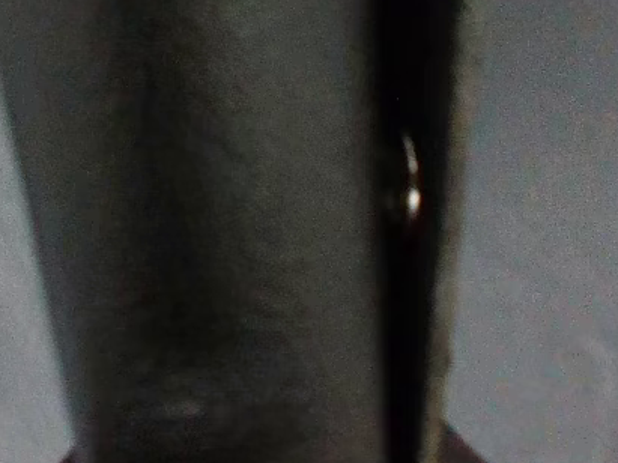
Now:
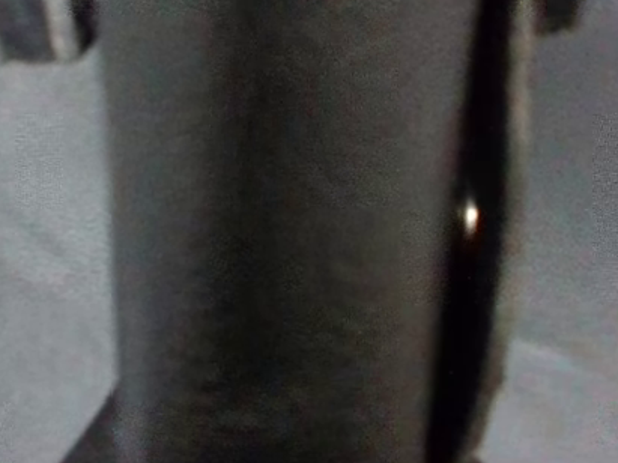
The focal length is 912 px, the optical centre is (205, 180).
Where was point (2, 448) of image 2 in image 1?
out of view
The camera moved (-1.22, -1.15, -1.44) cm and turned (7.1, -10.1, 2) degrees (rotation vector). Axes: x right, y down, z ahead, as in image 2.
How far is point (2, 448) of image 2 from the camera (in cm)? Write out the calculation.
Match in image 1: out of view, so can't triangulate
Depth: about 31.2 cm
